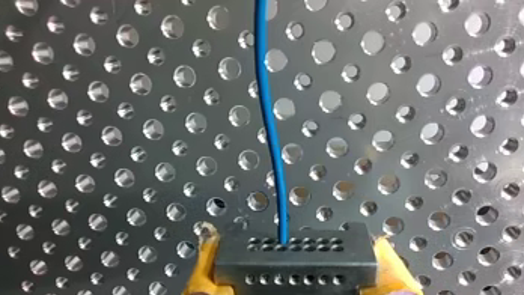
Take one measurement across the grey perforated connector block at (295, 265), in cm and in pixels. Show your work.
Physical size ≈ 4.0 cm
Endpoints: (215, 271), (376, 260)
Size in pixels = √((376 − 215)² + (271 − 260)²) = 161 px
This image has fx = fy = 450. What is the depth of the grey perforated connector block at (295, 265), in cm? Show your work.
Distance = focal length × physical size / size in pixels = 450 × 4.0 / 161 = 11.2 cm
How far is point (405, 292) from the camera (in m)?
0.11
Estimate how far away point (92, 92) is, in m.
0.20
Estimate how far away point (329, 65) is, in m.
0.19
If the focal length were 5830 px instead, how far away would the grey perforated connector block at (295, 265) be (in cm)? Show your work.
Distance = focal length × physical size / size in pixels = 5830 × 4.0 / 161 = 144.8 cm
